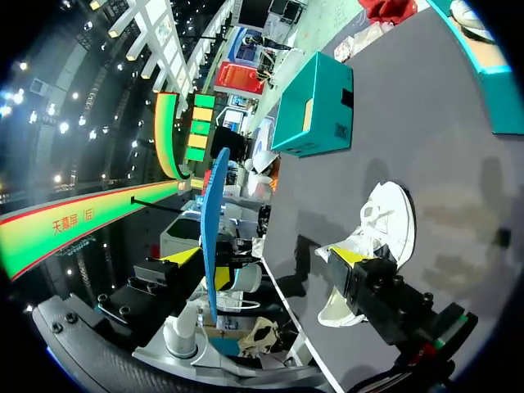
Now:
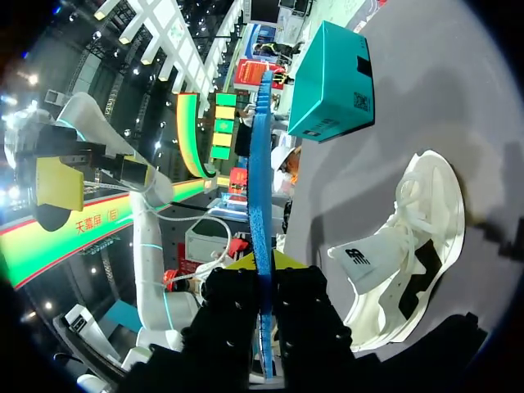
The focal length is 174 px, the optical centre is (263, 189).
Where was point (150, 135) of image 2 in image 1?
[127, 133]
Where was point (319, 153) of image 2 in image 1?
[299, 168]
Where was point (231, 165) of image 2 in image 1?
[205, 168]
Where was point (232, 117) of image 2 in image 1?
[208, 119]
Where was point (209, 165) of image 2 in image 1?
[183, 167]
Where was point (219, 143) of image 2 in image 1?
[195, 145]
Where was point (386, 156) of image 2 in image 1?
[357, 179]
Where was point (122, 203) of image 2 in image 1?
[98, 203]
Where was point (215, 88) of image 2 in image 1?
[195, 88]
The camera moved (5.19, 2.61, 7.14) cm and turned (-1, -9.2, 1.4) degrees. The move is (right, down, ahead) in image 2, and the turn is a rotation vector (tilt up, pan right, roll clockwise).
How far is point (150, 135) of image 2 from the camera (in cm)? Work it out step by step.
In image 1: (127, 133)
Lens distortion: too large to triangulate
Depth ≈ 547.0 cm
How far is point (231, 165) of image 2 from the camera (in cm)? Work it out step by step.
In image 1: (205, 168)
Lens distortion: small
Corrected for the turn = (205, 168) rotated by (1, 9.2, -1.4) degrees = (234, 167)
Parallax in x = 234 − 231 = 3 px, too small to triangulate
Depth ≈ 754.7 cm
